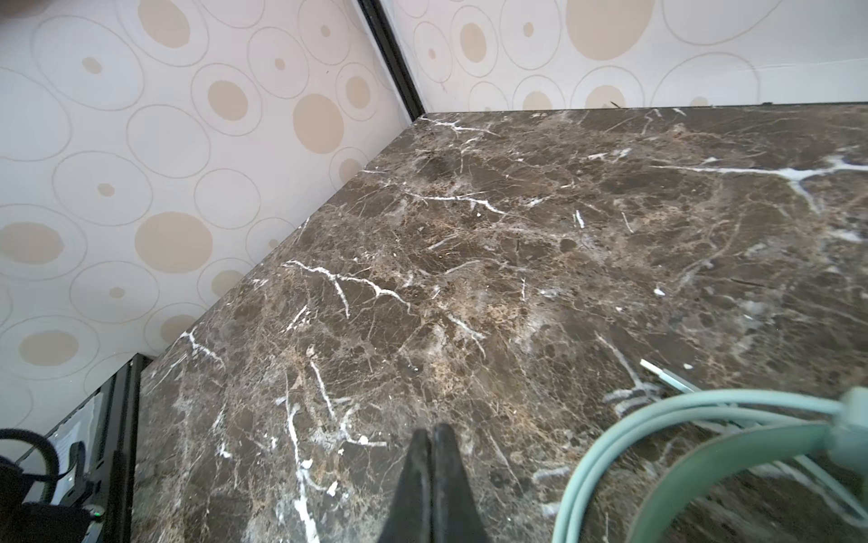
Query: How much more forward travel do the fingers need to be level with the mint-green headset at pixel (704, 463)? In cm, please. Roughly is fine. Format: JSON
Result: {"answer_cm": 2}
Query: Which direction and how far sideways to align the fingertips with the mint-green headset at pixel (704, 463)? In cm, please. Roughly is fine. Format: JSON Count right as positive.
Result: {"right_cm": 12}
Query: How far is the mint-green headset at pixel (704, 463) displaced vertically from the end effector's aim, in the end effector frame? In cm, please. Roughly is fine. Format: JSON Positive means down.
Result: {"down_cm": 5}
